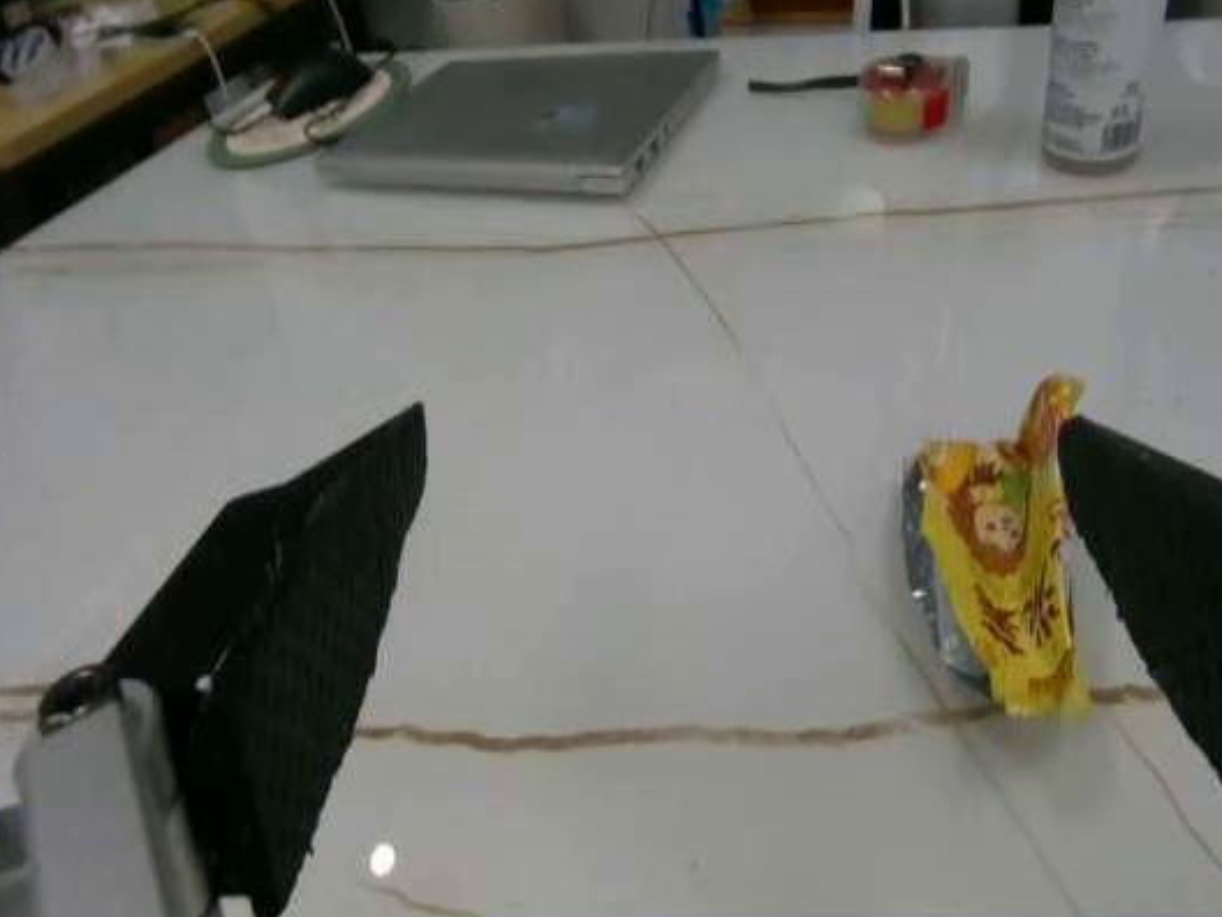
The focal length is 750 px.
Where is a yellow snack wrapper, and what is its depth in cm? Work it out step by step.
Position in the image: (996, 561)
Endpoints: (927, 548), (1061, 545)
Size in pixels = √((1061 − 927)² + (548 − 545)²) = 134 px
Actual size ≈ 4.2 cm
Depth = focal length × actual size ÷ size in pixels = 750 × 4.2 ÷ 134 = 23.5 cm
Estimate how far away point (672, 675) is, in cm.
27.9
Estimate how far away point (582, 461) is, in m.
0.365
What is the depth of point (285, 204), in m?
0.657
